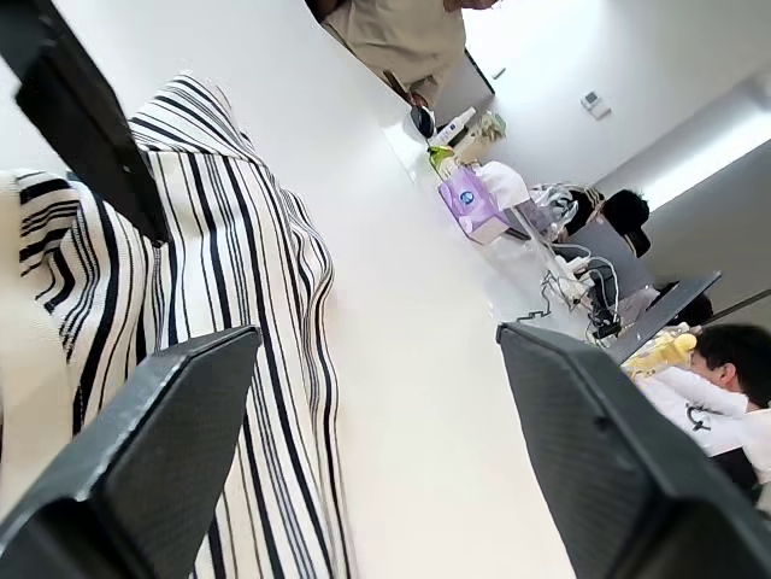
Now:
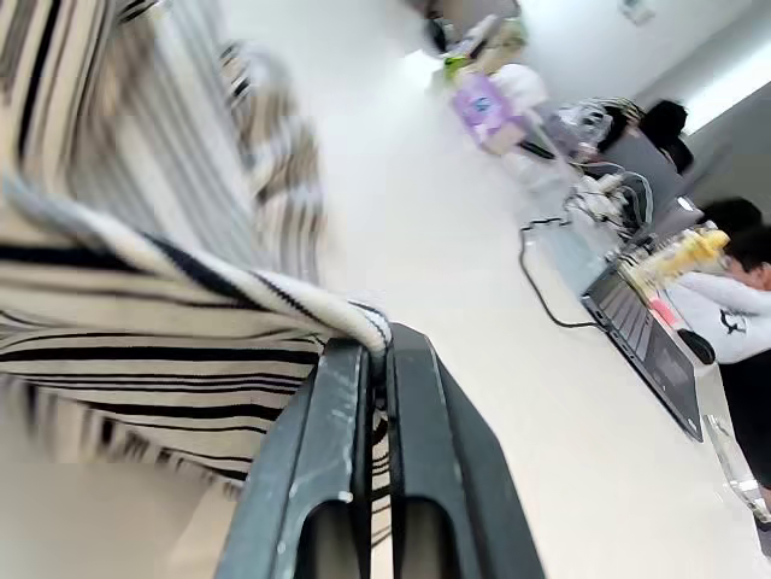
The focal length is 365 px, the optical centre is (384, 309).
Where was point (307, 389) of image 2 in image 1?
on the gripper
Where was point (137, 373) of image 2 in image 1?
out of view
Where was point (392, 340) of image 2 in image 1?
moved
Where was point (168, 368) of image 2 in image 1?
out of view
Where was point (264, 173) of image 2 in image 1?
hidden
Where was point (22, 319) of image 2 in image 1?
out of view
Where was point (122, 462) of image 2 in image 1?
out of view
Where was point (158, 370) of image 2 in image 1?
out of view
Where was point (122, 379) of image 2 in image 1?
out of view
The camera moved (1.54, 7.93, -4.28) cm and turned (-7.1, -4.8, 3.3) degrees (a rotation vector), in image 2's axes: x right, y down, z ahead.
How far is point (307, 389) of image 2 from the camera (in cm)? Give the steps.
Match in image 1: it moves with the camera, so can't triangulate
Depth by eye ≈ 6.9 cm
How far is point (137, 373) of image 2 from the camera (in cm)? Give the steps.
Match in image 1: out of view, so can't triangulate
Depth by eye ≈ 10.2 cm
